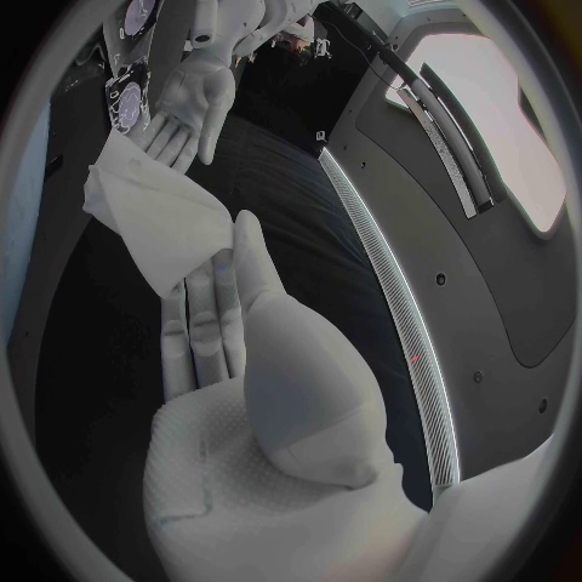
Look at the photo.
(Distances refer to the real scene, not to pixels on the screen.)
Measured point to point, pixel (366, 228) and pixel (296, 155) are 1.27 m apart.
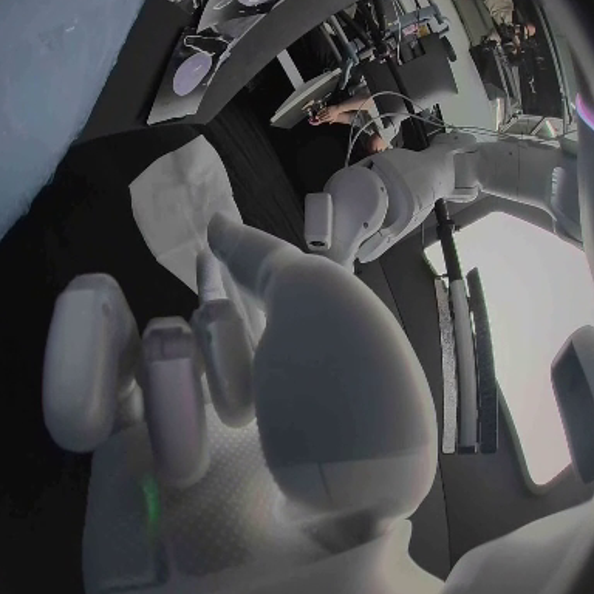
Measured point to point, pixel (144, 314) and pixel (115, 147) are 0.54 m apart.
